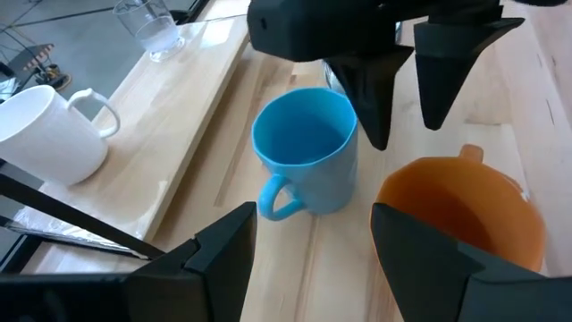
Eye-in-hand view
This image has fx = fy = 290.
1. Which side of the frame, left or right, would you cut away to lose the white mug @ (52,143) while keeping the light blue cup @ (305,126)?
Left
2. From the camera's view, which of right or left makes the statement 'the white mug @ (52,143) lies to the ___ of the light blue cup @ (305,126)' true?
Left
